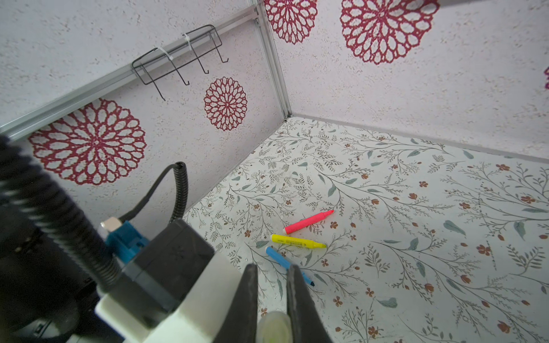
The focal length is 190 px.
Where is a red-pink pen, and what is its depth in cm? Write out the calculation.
Position in the image: (319, 217)
Edge pixels: (285, 231), (334, 211)
Apparent size = sqrt((334 - 285)**2 + (231 - 211)**2) = 53 px
Actual size ~ 11.9 cm
Depth = focal length * actual size / apparent size = 190 * 11.9 / 53 = 42.7 cm
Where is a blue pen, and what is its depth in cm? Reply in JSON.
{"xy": [279, 259], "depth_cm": 39.5}
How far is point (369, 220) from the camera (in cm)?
40.3
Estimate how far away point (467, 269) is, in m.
0.300
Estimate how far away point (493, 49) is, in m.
0.362
